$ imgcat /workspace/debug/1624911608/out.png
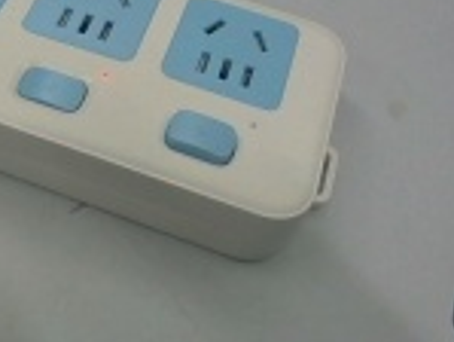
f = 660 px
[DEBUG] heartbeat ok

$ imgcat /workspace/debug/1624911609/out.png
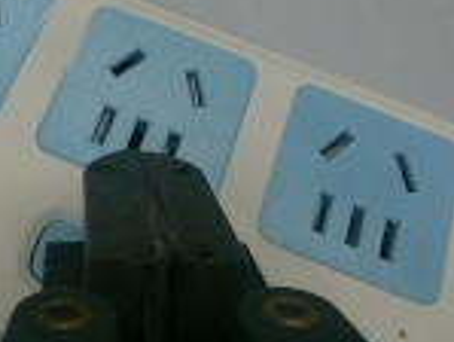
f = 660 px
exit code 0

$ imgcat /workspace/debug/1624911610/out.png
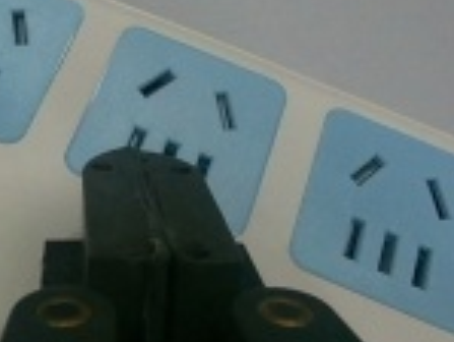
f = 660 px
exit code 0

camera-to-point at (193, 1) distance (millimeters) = 174
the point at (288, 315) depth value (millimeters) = 73
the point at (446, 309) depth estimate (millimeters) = 124
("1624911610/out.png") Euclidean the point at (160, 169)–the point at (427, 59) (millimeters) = 114
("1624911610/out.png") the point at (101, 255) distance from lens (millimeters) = 74
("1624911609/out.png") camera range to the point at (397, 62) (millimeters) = 183
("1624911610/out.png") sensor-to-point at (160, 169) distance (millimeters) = 94
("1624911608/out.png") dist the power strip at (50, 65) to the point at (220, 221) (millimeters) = 63
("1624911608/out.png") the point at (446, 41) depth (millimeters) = 258
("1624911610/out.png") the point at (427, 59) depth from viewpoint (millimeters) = 187
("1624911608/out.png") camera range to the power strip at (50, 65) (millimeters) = 177
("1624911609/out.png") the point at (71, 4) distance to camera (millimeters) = 127
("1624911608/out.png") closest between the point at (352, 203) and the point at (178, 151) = point at (178, 151)
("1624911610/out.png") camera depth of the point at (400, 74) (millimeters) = 183
